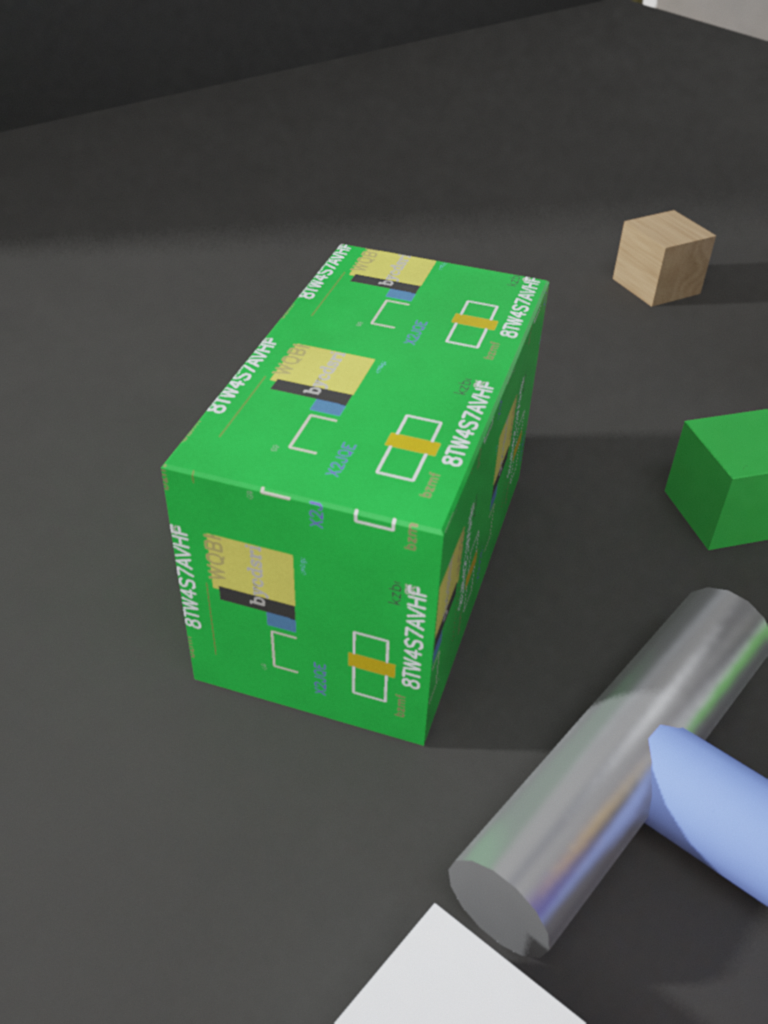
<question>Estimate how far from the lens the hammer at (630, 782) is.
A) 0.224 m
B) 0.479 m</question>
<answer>A) 0.224 m</answer>
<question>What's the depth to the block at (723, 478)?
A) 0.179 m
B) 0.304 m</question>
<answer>B) 0.304 m</answer>
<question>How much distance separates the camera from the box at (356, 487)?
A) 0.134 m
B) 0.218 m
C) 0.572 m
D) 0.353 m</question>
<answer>B) 0.218 m</answer>
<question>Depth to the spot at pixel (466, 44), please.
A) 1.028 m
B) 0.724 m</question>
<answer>B) 0.724 m</answer>
